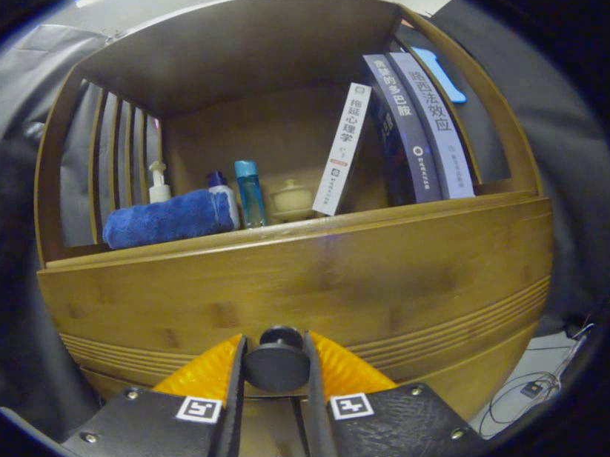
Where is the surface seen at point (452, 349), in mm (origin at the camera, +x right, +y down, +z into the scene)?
(129, 111, 151)

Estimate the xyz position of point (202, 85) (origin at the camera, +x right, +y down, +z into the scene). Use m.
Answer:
(-0.208, -0.367, 0.408)

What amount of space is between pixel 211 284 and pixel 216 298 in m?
0.011

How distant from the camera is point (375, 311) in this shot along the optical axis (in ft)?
0.488

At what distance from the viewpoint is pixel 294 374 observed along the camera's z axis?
103 millimetres

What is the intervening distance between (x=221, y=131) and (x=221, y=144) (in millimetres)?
39

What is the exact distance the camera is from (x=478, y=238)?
0.482 ft

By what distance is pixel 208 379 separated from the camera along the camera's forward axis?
0.080 m

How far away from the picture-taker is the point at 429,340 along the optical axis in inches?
5.92

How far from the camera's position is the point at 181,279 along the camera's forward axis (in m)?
0.144

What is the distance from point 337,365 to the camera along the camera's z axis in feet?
0.324

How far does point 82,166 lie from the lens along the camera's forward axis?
46.0 centimetres

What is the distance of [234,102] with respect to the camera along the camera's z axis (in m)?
0.511

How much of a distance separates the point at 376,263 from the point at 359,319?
0.147 ft

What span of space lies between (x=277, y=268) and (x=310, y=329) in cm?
5.3

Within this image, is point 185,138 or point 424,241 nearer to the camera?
point 424,241

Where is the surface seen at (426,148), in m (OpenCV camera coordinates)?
(0.156, -0.117, 0.265)

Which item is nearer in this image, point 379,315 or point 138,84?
point 379,315

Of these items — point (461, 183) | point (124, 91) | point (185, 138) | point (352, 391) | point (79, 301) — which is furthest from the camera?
point (185, 138)

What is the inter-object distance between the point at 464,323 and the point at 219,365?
18.1 centimetres

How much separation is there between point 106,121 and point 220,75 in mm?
253

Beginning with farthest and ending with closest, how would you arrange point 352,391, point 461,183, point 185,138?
point 185,138 > point 461,183 > point 352,391

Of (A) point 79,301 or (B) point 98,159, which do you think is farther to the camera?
(B) point 98,159
